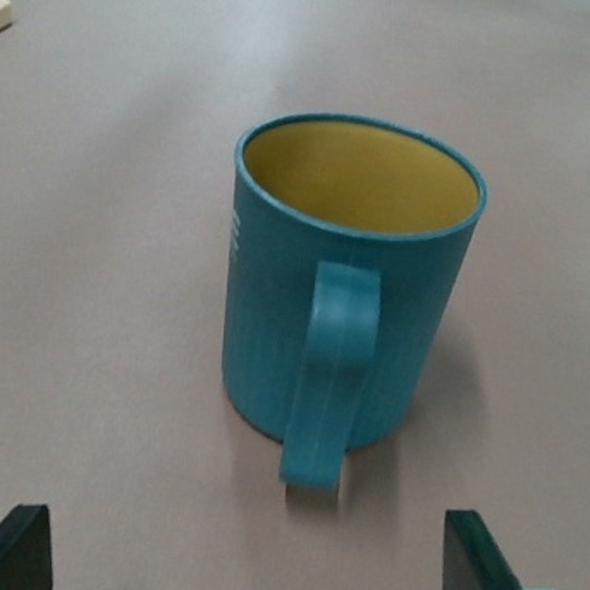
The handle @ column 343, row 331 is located 5.2 cm from the end effector's fingertips.
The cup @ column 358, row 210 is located 12.9 cm from the end effector's fingertips.
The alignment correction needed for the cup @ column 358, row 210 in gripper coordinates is 3.5 cm right and 7.6 cm up.
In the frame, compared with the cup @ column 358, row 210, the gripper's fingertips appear lower.
